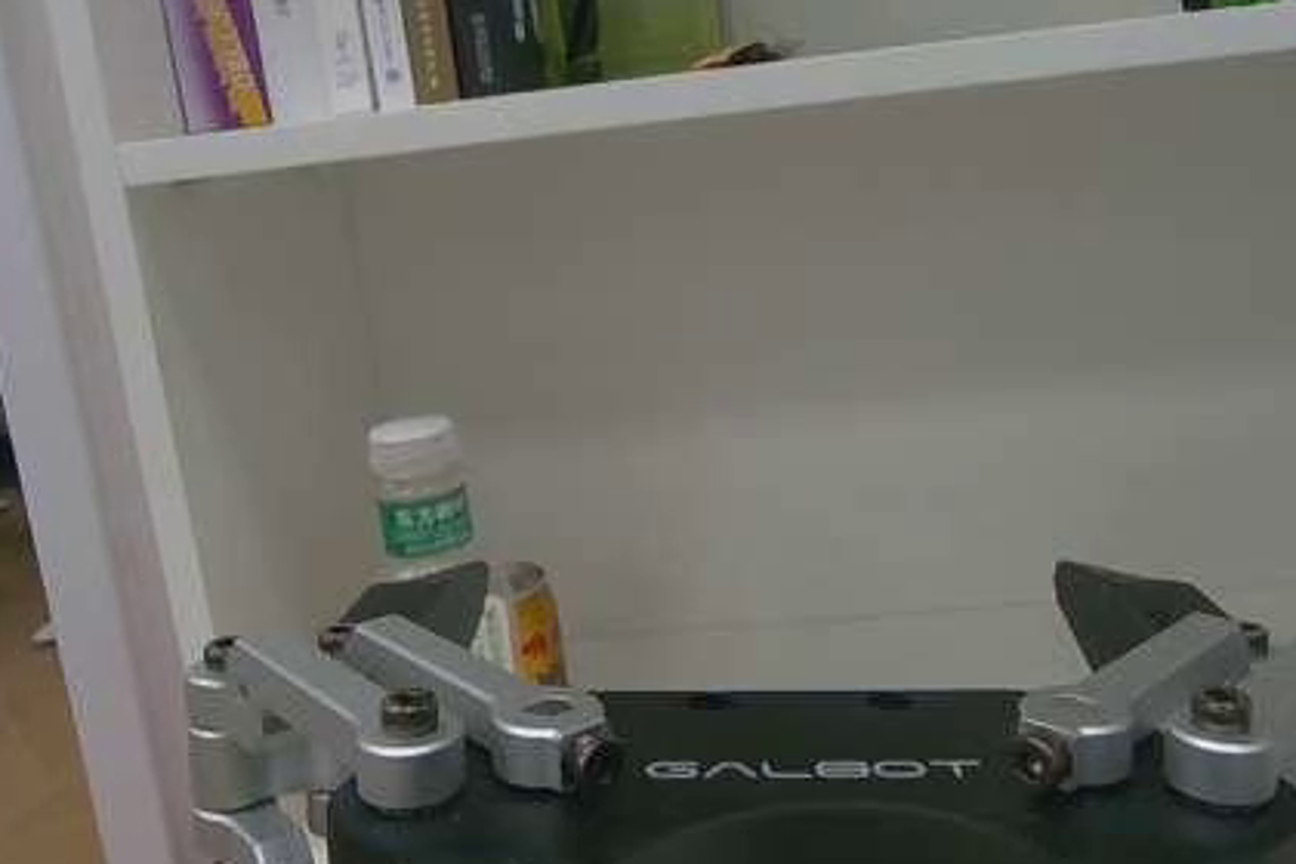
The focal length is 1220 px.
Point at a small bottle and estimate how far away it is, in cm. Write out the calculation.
Pixel: (415, 452)
Opposite edges: (378, 502), (466, 491)
Size in pixels = sqrt((466 - 378)^2 + (502 - 491)^2) = 89 px
True size ≈ 4.0 cm
Depth = focal length * true size / size in pixels = 1220 * 4.0 / 89 = 54.8 cm
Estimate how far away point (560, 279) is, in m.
0.75
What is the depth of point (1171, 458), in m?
0.73
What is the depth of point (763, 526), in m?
0.77
